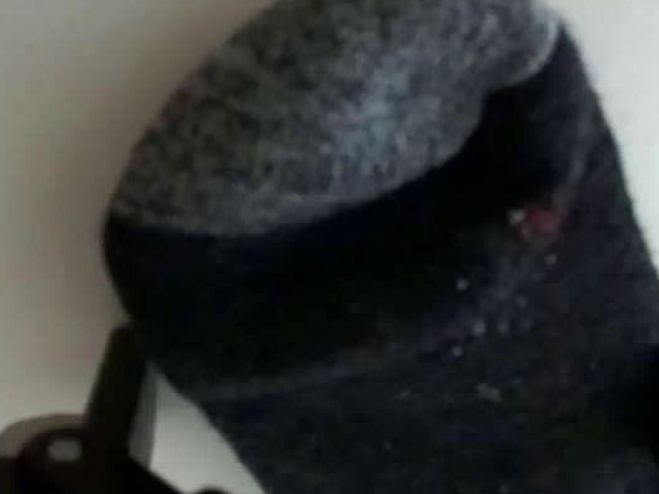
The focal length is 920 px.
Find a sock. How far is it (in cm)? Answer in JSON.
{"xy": [380, 267], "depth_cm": 12.3}
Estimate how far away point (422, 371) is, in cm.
13.4
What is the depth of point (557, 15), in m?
0.11
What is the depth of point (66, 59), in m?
0.12
